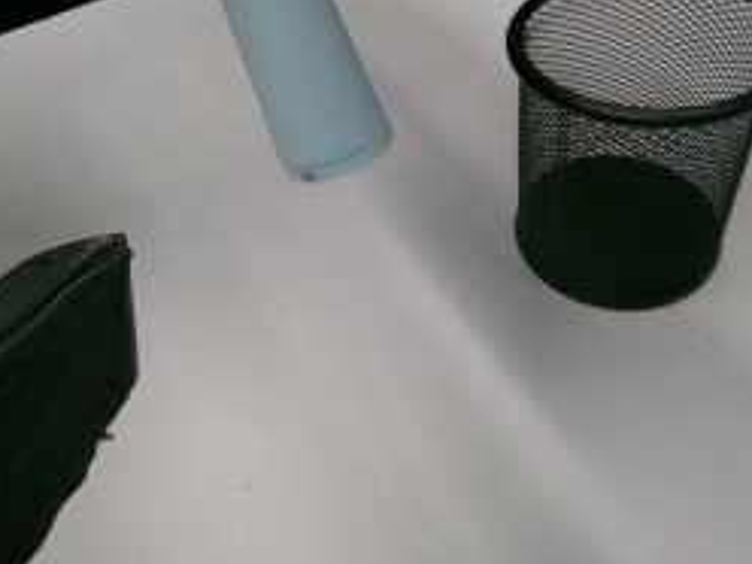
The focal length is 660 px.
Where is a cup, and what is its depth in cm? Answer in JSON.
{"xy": [656, 47], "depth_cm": 24.3}
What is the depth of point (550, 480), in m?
0.215
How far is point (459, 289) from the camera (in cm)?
27.0
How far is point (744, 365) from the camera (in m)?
0.231
